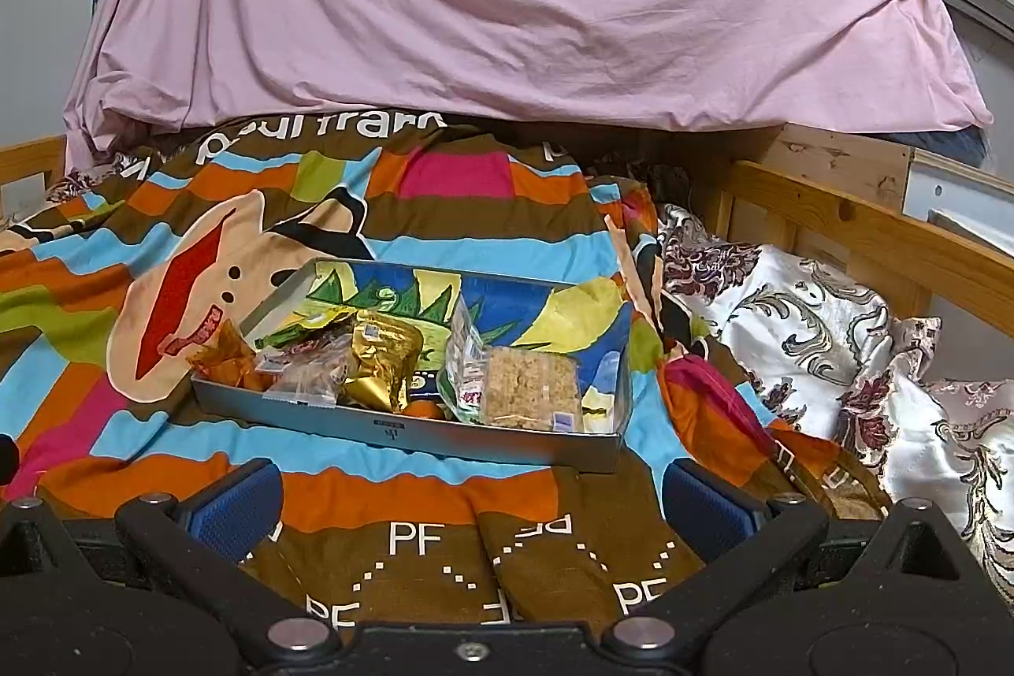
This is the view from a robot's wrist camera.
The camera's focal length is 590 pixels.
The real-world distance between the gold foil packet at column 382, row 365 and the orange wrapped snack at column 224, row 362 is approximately 0.134 metres.
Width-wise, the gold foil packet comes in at 0.050 metres.
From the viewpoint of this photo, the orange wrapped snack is 0.460 metres away.
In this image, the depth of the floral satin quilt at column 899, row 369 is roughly 0.328 metres.
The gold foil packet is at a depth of 0.469 metres.
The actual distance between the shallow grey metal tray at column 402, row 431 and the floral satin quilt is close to 0.361 metres.
